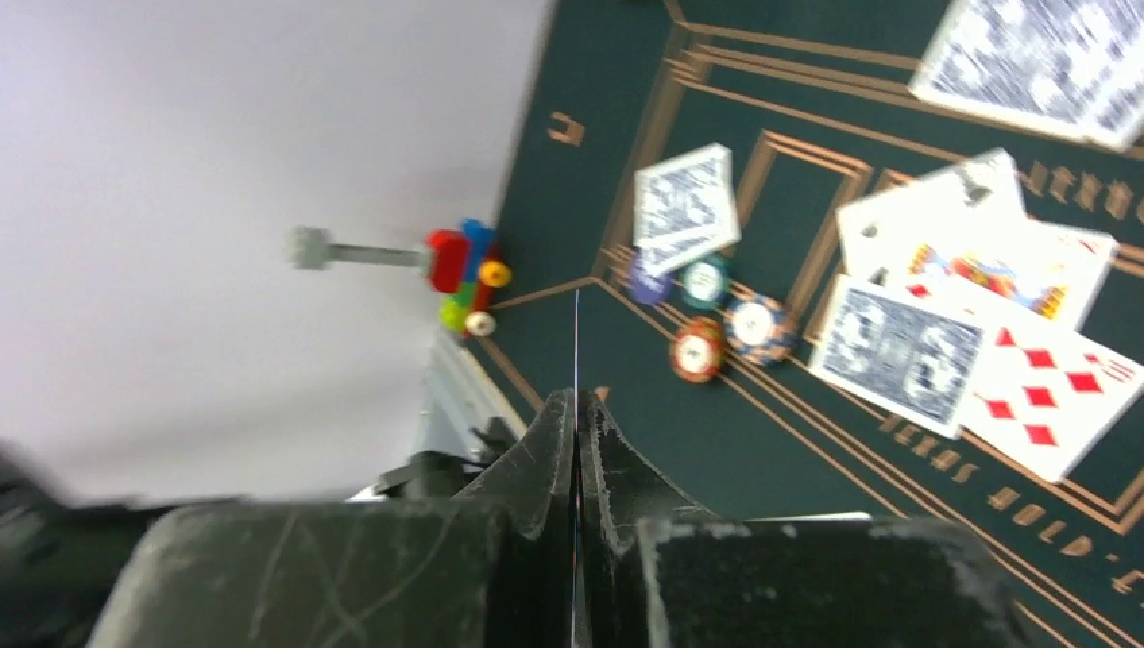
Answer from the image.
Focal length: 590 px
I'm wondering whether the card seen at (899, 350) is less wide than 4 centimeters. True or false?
false

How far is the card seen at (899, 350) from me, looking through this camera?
320 millimeters

